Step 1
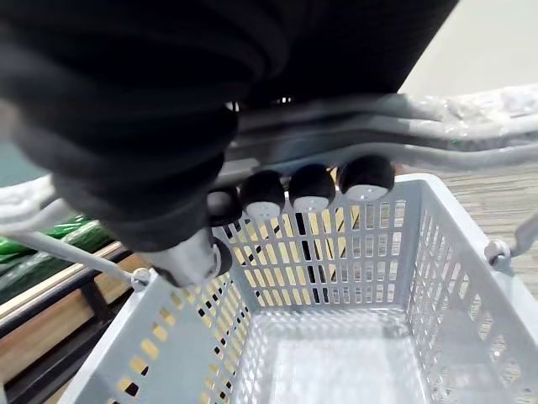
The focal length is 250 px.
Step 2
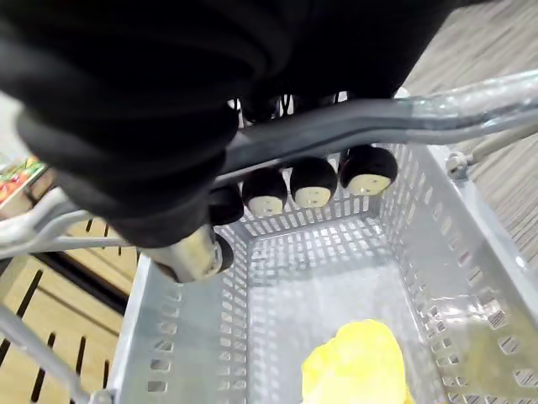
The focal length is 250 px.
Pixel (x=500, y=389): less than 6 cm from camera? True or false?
False.
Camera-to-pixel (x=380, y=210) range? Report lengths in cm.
36.5 cm.
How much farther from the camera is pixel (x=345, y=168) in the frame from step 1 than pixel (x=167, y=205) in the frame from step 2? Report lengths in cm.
2.8 cm.
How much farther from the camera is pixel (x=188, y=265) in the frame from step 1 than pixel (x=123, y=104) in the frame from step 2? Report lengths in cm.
3.9 cm.
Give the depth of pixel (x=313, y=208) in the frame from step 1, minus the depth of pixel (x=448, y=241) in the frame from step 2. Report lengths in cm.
-7.9 cm.
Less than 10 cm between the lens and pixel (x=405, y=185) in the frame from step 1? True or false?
False.
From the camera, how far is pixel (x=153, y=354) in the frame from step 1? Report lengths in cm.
20.0 cm.
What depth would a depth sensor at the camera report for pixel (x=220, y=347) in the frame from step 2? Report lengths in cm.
28.2 cm.
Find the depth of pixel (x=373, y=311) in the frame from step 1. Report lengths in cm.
35.3 cm.
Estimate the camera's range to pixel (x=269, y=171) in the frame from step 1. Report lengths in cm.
9.1 cm.
